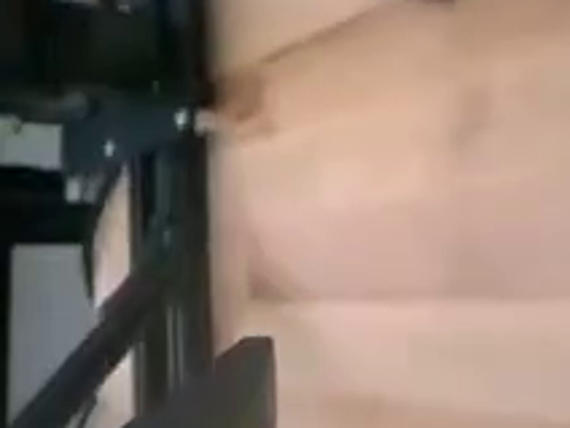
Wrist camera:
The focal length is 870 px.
Is pixel (108, 308) in excess of 70 centimetres from the lens? -> No.
In this photo, does pixel (418, 152) lie less than 30 centimetres from the point the shot was taken from? -> No.
Now find how far pixel (108, 308) is from pixel (157, 20). No need to be exact. Don't use digits. -> Eighteen centimetres.
